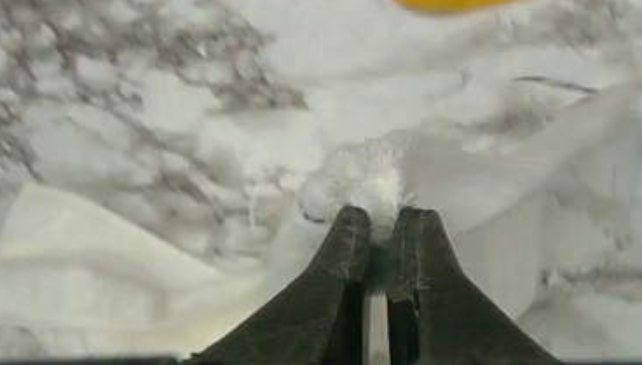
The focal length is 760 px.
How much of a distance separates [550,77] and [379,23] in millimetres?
117

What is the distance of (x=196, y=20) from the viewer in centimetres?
53.5

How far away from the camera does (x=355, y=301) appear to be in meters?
0.099

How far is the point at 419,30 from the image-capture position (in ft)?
1.560

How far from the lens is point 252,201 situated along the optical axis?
1.629ft

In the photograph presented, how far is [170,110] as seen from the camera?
53.0cm

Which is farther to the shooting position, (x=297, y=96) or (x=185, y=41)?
(x=185, y=41)

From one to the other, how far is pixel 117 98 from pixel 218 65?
0.078 m

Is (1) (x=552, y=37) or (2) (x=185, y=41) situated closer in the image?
(1) (x=552, y=37)

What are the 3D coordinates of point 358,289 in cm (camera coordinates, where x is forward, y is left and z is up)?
(10.2, -0.5, -1.4)

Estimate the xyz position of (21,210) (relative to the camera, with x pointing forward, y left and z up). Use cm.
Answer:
(52.9, 19.4, -1.7)

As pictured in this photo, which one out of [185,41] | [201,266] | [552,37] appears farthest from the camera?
[185,41]

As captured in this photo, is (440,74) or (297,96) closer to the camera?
(440,74)

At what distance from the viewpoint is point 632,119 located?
420 millimetres

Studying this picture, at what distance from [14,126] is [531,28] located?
0.371 metres

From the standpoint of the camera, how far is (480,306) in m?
0.092

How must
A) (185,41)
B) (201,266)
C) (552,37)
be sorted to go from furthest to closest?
(185,41) → (201,266) → (552,37)

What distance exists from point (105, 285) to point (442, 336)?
0.429 metres

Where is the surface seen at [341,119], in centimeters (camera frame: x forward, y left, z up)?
(48.4, -1.4, 4.0)

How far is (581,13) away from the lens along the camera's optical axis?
0.440 meters

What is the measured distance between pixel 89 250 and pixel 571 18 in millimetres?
331

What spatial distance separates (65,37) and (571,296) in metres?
0.398

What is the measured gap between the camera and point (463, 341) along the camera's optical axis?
0.267 ft
